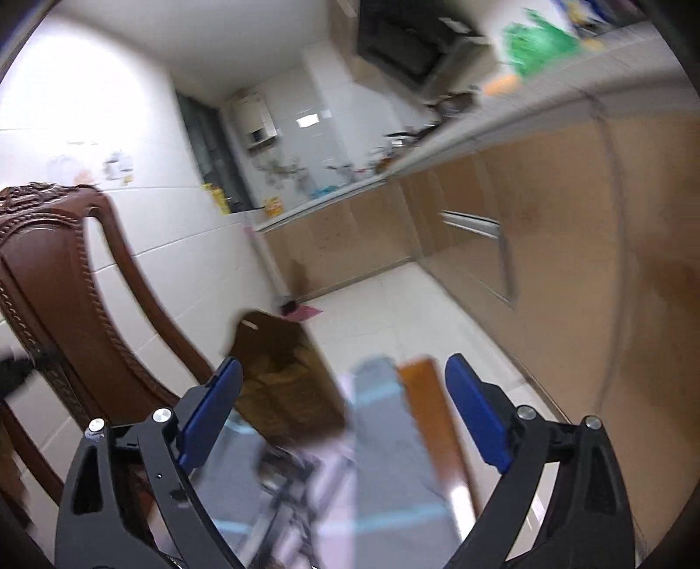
**quick check: the point at (x=554, y=370) or the point at (x=462, y=482) closer to cam?**
The point at (x=462, y=482)

**Work out whether the point at (x=300, y=147) or the point at (x=298, y=396) is the more distant one.**
The point at (x=300, y=147)

**How long would a straight line from the point at (x=309, y=314) to the point at (x=554, y=370) be? Use centimetres.**
178cm

